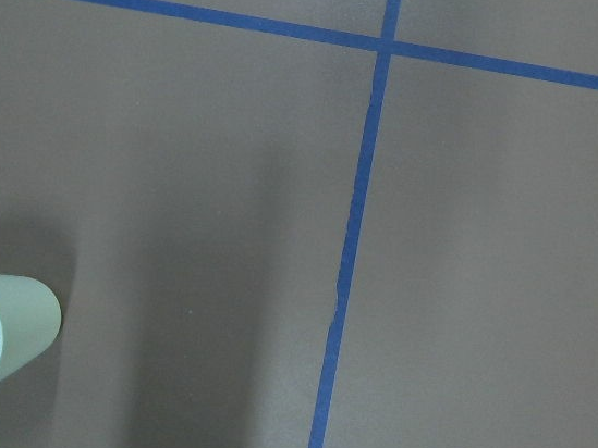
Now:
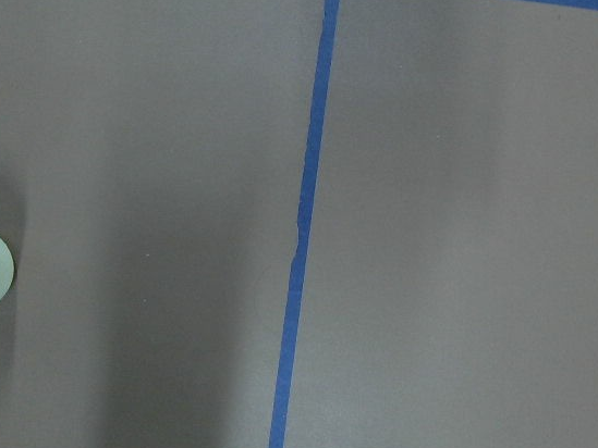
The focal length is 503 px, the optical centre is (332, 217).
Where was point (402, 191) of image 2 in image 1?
[439, 263]
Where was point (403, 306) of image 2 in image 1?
[435, 374]
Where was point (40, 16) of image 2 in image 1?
[101, 78]
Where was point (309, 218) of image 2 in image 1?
[348, 283]
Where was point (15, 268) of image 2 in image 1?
[62, 318]
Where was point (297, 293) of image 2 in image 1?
[333, 356]
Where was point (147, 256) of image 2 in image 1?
[190, 312]
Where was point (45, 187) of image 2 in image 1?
[96, 241]
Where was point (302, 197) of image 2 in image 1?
[342, 263]
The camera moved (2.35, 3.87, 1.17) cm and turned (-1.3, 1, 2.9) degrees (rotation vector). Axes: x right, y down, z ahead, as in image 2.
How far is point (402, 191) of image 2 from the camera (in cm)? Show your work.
Same point in image 1: (439, 263)
Lens distortion: small
Without the rotation = (439, 263) rotated by (1.3, -1, -2.9) degrees = (432, 246)
Shift in y = 246 − 191 = 55 px
Pixels from centre = 246 − 217 = 29 px
Depth = (focal length × move down − pixels from centre × move ahead) / shift = (503 × 3.87 − 29 × 1.17) / 55 = (1946.61 − 33.93) / 55 = 1912.68 / 55 = 34.8 cm
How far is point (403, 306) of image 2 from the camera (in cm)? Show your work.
Same point in image 1: (435, 374)
Lens distortion: small
Without the rotation = (435, 374) rotated by (1.3, -1, -2.9) degrees = (433, 356)
Shift in y = 356 − 306 = 50 px
Pixels from centre = 356 − 217 = 139 px
Depth = (focal length × move down − pixels from centre × move ahead) / shift = (503 × 3.87 − 139 × 1.17) / 50 = (1946.61 − 162.63) / 50 = 1783.98 / 50 = 35.7 cm
